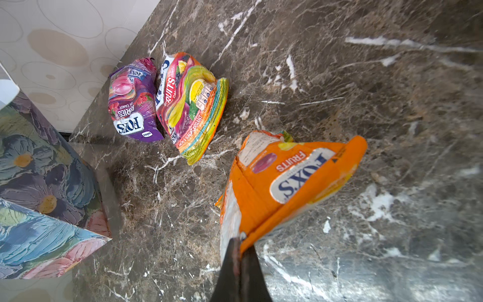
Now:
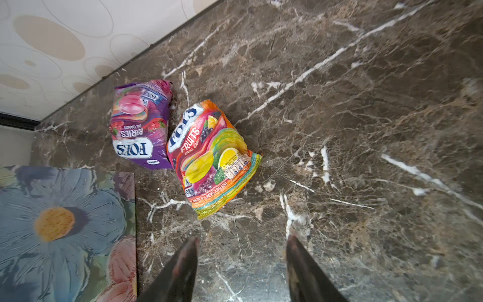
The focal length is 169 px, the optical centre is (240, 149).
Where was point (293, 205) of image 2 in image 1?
[267, 124]
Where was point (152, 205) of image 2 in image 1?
[155, 169]
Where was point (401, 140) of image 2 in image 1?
[364, 15]
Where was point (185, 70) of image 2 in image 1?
[164, 39]
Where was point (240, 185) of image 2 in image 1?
[215, 117]
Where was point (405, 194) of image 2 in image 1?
[374, 70]
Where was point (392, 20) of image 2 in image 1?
out of view
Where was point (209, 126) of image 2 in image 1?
[180, 71]
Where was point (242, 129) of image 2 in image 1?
[215, 71]
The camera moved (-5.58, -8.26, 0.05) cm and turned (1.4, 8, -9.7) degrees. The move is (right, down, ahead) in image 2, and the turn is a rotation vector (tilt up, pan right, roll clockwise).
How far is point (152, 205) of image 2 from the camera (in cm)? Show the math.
In image 1: (155, 169)
Lens distortion: small
With the camera's turn undone = (155, 169) rotated by (-1.4, -8, 9.7) degrees = (120, 157)
Parallax in y = 157 - 205 = -48 px
Pixels from centre = 157 - 149 = 8 px
Depth = (focal length * move down - pixels from centre * move ahead) / parallax = (169 * (-8.26) - 8 * 0.05) / (-48) = (-1395.94 - 0.4) / (-48) = -1396.34 / (-48) = 29.1 cm
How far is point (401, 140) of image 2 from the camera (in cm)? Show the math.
In image 1: (364, 15)
Lens distortion: small, but non-square pixels can throw off triangulation
Depth ≈ 17.1 cm
